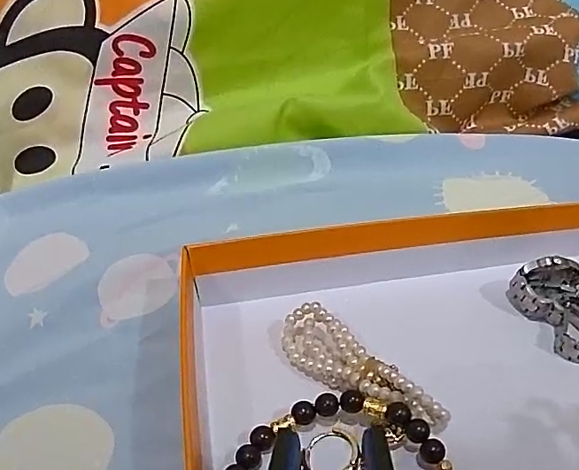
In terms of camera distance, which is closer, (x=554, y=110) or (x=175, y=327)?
(x=175, y=327)

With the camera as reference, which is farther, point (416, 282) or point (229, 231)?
point (229, 231)

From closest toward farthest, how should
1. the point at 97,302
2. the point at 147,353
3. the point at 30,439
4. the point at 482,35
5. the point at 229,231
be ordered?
the point at 30,439
the point at 147,353
the point at 97,302
the point at 229,231
the point at 482,35

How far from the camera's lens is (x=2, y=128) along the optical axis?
29.9 centimetres

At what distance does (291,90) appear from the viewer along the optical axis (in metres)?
0.335

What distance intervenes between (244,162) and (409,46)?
0.461 ft

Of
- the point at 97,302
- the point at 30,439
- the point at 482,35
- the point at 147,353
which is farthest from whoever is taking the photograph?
the point at 482,35

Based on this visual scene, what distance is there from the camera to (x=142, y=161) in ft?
1.021

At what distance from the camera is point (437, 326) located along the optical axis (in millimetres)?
205

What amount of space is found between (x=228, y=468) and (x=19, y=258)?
167 millimetres

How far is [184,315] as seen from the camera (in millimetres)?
176

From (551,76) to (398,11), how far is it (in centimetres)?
11.5

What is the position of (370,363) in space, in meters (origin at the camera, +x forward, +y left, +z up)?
(0.178, -0.027, -0.043)

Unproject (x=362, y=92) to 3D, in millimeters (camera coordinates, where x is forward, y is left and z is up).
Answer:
(333, -45, 90)

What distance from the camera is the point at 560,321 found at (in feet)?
0.642

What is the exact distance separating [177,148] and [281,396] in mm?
180

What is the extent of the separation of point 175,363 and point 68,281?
0.077 meters

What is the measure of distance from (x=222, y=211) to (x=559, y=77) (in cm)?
25.3

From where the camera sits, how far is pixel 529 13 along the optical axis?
349 mm

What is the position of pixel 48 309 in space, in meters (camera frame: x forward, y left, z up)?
(0.223, 0.107, -0.030)

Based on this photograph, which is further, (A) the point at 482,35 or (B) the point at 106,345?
(A) the point at 482,35

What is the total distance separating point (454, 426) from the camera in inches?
6.62

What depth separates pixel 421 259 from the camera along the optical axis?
0.224 meters
